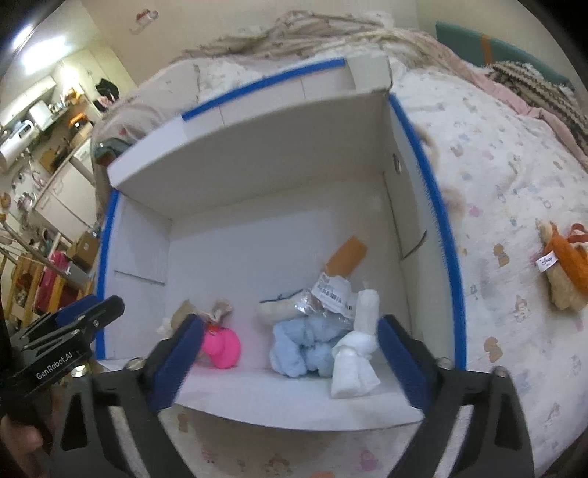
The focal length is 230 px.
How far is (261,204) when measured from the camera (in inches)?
11.42

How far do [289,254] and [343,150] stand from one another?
5.13 inches

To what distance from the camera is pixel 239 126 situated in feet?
0.583

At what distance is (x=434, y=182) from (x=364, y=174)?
14.8cm

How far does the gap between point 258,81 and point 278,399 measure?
46.9 cm

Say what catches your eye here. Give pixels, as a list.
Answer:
- patterned bedsheet [515, 191]

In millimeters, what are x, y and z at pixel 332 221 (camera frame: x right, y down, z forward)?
(45, -38, 254)

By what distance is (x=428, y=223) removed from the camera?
5.13 inches

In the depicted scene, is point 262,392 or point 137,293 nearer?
point 262,392

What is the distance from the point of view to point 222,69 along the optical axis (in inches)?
27.71

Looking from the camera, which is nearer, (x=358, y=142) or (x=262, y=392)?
(x=262, y=392)

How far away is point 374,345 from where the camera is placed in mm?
169

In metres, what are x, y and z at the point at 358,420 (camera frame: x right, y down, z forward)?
(0.038, 0.096, 0.102)

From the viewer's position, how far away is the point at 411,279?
0.636ft

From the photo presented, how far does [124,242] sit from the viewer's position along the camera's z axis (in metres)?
0.240

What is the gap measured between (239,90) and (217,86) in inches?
20.45

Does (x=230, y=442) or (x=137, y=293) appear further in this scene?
(x=137, y=293)

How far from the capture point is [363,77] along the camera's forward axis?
0.745 feet
